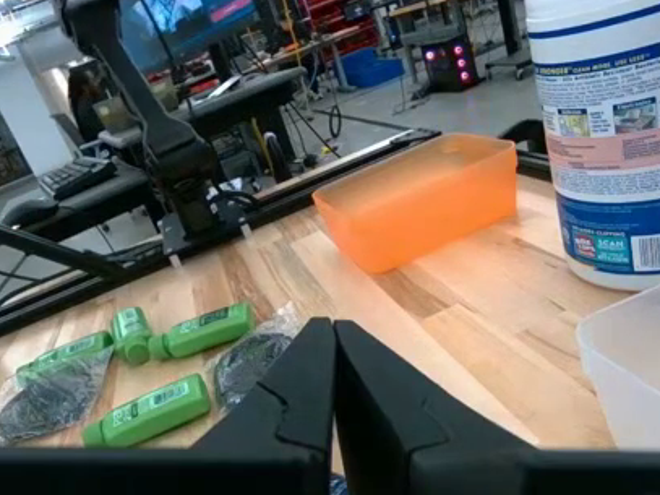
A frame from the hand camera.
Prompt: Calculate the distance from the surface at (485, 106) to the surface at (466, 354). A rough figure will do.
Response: approx. 348 cm

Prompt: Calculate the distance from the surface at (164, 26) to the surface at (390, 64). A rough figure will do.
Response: approx. 403 cm

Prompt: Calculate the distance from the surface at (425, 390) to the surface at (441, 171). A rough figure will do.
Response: approx. 55 cm

